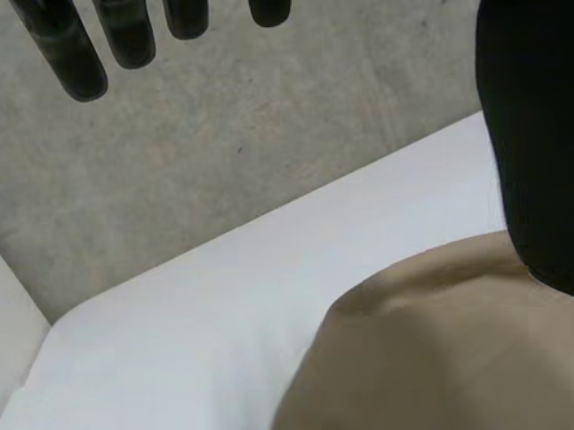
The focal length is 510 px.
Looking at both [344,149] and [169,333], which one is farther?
[344,149]

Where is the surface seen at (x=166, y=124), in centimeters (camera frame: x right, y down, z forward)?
(-16.2, -12.1, 67.9)

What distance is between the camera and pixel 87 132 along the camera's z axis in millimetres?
664

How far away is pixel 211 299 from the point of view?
56.2 centimetres

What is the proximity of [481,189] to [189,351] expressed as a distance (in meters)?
0.344

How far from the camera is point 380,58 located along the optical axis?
0.705 metres

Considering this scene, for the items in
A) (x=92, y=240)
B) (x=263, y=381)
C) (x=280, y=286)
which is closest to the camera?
(x=263, y=381)

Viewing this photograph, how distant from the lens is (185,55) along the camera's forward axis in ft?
2.150

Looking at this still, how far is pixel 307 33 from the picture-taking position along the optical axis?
67.6 centimetres

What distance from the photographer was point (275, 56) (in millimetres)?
677

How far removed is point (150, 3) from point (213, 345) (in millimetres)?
427

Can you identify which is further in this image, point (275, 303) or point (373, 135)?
point (373, 135)

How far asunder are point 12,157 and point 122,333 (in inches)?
11.10

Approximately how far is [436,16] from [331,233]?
0.354 m

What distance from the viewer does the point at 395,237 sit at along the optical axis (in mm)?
520

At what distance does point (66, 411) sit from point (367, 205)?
390 millimetres

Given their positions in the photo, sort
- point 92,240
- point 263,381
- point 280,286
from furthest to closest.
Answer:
point 92,240, point 280,286, point 263,381

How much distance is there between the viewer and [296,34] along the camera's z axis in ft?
2.207

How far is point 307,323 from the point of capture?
444mm

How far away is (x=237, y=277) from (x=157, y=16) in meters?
0.343

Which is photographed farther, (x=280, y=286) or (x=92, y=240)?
(x=92, y=240)

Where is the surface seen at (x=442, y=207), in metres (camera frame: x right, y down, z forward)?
(0.164, -0.008, 0.539)

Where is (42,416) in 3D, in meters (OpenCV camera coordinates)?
(-0.238, 0.196, 0.491)
